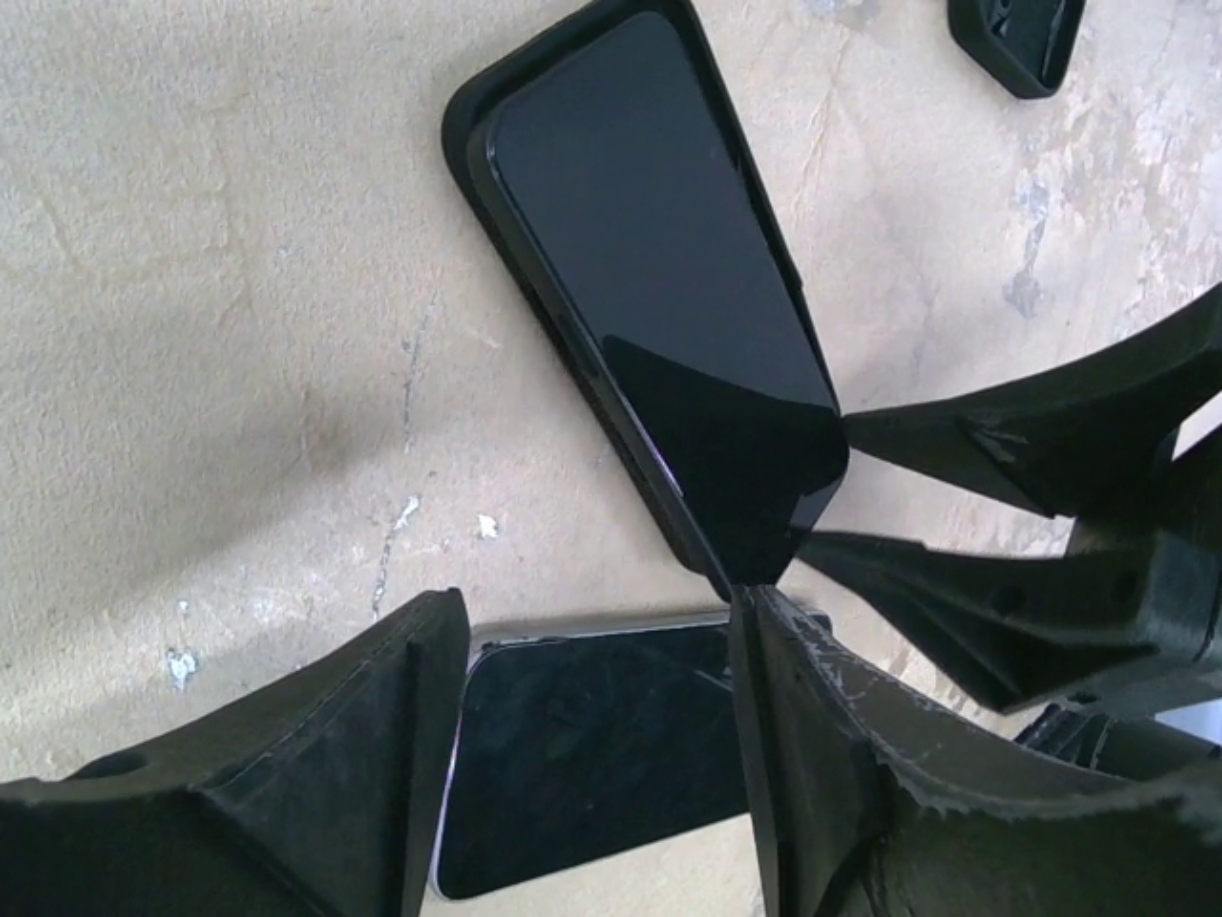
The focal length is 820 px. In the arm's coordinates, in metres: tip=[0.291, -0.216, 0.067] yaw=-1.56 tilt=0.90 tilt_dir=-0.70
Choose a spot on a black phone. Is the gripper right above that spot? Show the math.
Black phone: pixel (594, 151)
Spot straight below the gripper: (446, 533)
Offset right in the picture ≈ 0.035 m
Offset up in the picture ≈ 0.088 m
Picture right, in the arm's axes = (cos(yaw), sin(yaw)) = (cos(-1.56), sin(-1.56)) = (0.011, -1.000)
Picture up, in the arm's axes = (-sin(yaw), cos(yaw)) = (1.000, 0.011)
Move = offset right · picture right + offset up · picture up = 0.035 · (0.011, -1.000) + 0.088 · (1.000, 0.011) = (0.088, -0.034) m
Target = tip + move = (0.291, -0.216) + (0.088, -0.034) = (0.379, -0.250) m
Length of the move = √(0.088² + (-0.034)²) = 0.094 m
Lined up (within 0.02 m)? 0.094 ≥ 0.02, so no
